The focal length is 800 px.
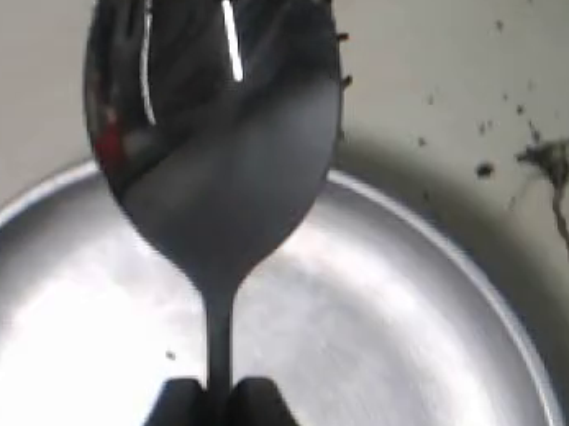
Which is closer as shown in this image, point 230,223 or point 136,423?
point 230,223

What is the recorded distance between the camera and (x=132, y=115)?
0.352ft

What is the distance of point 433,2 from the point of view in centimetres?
23.0

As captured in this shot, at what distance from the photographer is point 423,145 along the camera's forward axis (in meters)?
0.230

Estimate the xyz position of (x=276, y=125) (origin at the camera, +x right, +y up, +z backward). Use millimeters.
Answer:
(-1, 12, -109)

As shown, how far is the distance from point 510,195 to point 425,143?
0.088 feet

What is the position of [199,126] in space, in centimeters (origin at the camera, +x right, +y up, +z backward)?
(-1.1, 1.2, -10.7)

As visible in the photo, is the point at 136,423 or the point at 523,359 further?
the point at 136,423

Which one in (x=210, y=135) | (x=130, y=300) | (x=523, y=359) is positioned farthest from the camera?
(x=130, y=300)

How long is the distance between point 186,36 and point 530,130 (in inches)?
5.71

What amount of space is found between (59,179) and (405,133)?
0.099m

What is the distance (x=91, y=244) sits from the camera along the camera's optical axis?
0.237 m

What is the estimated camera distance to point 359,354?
0.751 ft

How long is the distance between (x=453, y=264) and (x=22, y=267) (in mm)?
124

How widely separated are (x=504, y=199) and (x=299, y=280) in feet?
0.196

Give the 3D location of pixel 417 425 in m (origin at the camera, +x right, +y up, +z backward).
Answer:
(0.036, -0.059, -0.227)

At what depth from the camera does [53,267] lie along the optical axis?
237 millimetres

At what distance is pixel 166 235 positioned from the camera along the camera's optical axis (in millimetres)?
110

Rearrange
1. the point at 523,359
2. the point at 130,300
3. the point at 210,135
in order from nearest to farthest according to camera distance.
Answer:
1. the point at 210,135
2. the point at 523,359
3. the point at 130,300

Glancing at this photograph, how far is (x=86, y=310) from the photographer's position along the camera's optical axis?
240 mm

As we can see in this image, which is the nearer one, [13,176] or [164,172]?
[164,172]

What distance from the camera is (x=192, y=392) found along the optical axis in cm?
10.8

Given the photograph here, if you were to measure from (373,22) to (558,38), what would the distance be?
1.92 inches
